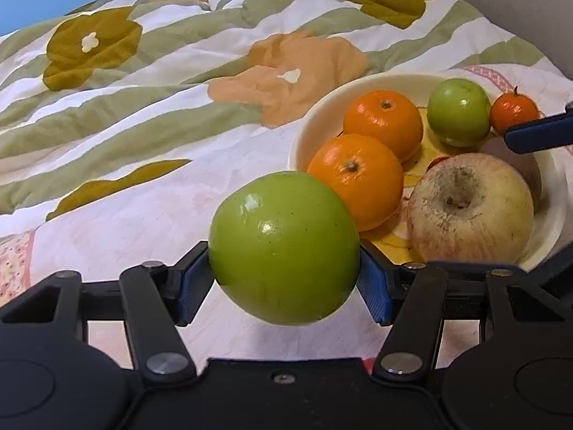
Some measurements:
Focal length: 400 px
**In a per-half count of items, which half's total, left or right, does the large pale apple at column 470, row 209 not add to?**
Left.

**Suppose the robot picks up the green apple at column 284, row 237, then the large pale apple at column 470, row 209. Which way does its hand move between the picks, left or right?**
Right.

